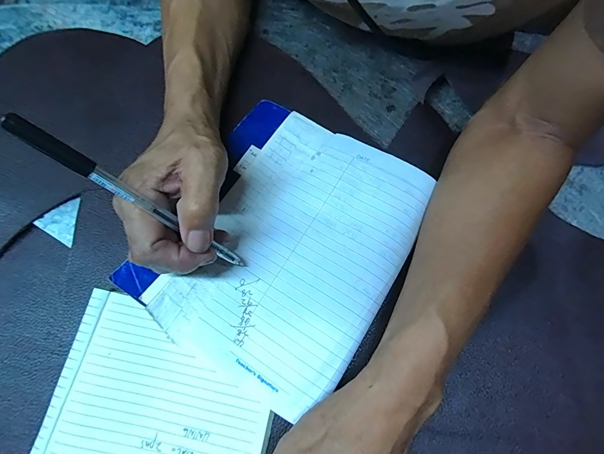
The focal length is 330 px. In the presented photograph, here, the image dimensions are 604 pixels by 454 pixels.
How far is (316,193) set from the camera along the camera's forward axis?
0.901ft

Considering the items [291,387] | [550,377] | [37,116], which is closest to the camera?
[291,387]

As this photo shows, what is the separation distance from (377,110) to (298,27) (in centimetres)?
13.4

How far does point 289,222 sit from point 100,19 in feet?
0.98

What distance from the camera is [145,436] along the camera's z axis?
225 millimetres

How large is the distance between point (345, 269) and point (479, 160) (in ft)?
0.41

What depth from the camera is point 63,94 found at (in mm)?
319

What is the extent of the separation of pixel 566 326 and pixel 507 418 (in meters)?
0.09

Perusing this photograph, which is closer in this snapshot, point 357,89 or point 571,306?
point 571,306

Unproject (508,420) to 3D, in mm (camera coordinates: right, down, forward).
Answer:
(149, 139, 241)

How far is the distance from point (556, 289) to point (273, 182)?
0.809 feet

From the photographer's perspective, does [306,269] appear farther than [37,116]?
No

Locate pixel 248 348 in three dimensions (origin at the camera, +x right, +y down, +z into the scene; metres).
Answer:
(-0.038, 0.086, 0.236)

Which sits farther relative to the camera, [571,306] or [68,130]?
[68,130]

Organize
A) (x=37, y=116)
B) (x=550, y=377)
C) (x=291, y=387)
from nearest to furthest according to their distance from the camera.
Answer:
(x=291, y=387), (x=550, y=377), (x=37, y=116)

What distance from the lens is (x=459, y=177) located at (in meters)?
0.25

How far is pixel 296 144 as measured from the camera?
29.8 cm

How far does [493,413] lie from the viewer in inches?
9.51

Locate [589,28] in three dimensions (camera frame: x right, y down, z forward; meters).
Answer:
(0.158, -0.109, 0.183)

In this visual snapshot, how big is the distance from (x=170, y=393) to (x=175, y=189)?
0.14 m

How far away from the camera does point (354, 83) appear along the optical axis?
13.40 inches

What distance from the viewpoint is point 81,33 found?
0.34 m

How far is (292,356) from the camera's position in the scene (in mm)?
233
